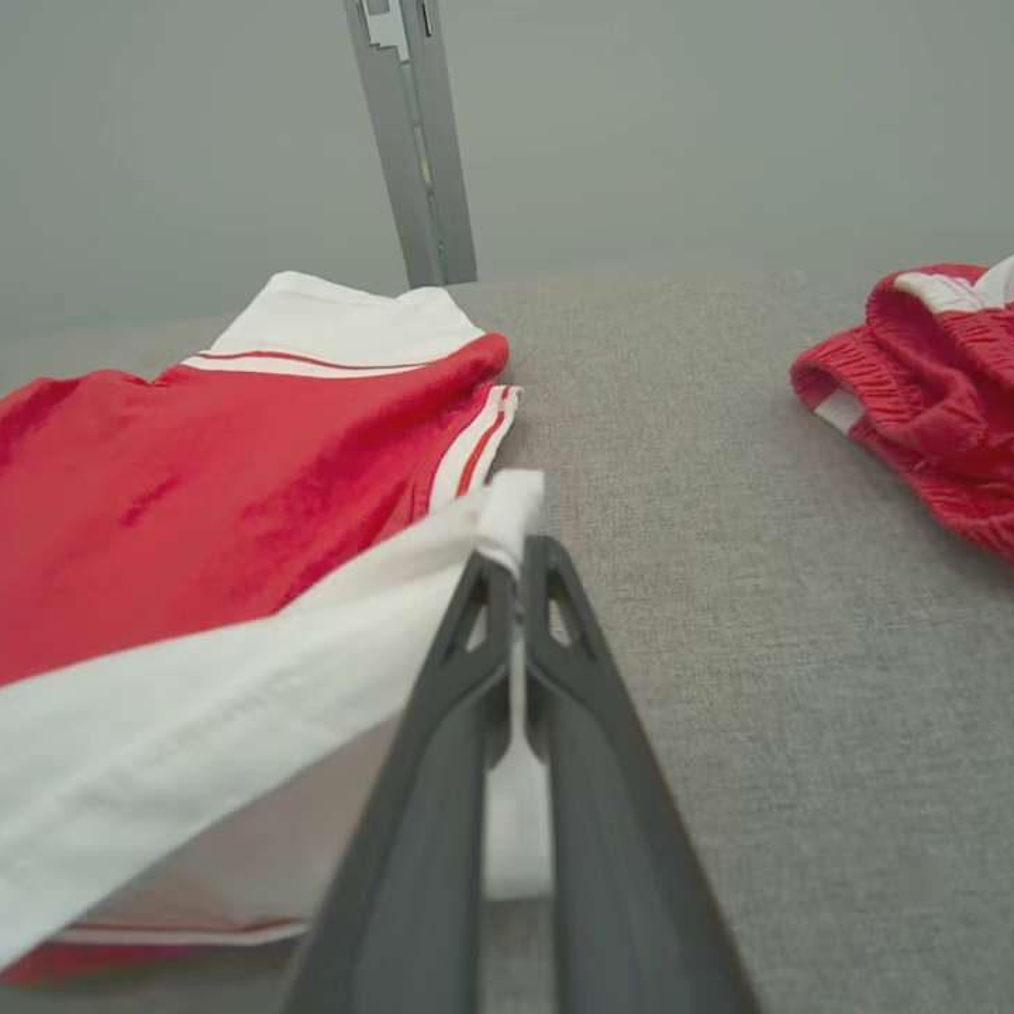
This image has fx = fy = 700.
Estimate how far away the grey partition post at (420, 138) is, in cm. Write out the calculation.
Physical size ≈ 7.5 cm
Edges: (377, 144), (455, 134)
Size in the image = √((455 − 377)² + (144 − 134)²) = 79 px
Distance = focal length × physical size ÷ size in the image = 700 × 7.5 ÷ 79 = 66.5 cm
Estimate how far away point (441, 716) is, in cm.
7.4
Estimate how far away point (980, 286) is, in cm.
23.6
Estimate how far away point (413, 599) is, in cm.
10.7
